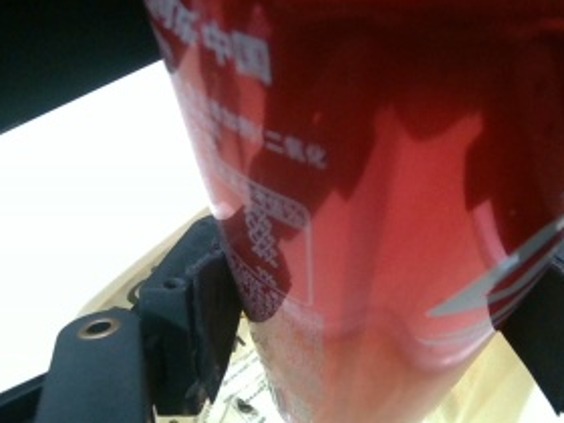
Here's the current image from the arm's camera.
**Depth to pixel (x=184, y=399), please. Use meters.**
approximately 0.075 meters

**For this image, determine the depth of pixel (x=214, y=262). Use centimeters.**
approximately 8.1 centimeters

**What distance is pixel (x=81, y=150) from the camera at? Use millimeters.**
approximately 450 millimeters

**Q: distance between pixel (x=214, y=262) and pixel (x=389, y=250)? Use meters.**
approximately 0.040 meters

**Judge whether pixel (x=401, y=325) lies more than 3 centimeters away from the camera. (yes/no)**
yes

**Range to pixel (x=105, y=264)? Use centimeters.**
approximately 35.8 centimeters

